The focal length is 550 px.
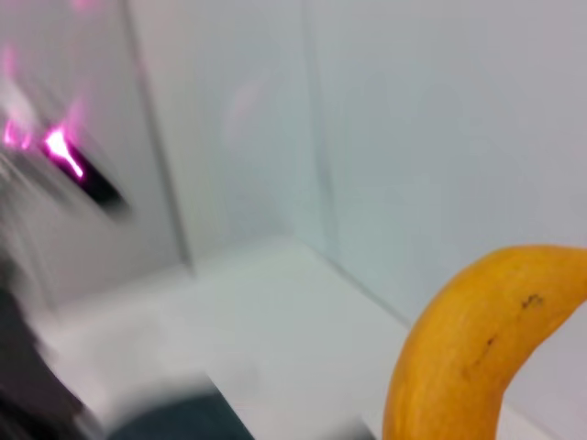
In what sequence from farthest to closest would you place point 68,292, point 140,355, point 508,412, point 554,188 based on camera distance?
point 68,292 > point 140,355 > point 508,412 > point 554,188

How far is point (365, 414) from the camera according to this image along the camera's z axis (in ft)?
1.606

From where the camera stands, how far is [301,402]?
50.6cm

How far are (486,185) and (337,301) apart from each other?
0.807 feet

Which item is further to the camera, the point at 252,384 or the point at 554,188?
the point at 252,384

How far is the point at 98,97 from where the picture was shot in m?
1.070

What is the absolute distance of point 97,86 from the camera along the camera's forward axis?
1061mm

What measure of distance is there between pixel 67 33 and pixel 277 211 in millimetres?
569

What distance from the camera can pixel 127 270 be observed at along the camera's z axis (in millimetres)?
1248

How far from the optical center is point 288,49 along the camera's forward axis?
0.584 meters

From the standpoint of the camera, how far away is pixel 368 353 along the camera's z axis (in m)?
0.548

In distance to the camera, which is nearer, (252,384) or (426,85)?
(426,85)

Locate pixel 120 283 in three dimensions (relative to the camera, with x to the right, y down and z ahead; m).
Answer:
(-0.404, 0.140, 1.259)

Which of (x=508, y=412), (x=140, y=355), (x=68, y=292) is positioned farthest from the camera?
(x=68, y=292)

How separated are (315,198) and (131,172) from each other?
62.3 cm

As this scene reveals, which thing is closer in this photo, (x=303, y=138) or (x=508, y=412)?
(x=508, y=412)

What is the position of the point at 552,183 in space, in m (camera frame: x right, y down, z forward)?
(0.169, -0.025, 0.374)

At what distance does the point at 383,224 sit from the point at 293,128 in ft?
0.543

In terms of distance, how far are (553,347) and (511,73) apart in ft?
0.684

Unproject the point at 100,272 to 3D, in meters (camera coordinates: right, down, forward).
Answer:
(-0.441, 0.113, 1.235)

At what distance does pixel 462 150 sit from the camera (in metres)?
0.429

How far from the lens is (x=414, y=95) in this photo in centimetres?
45.1

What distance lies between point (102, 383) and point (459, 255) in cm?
36.6
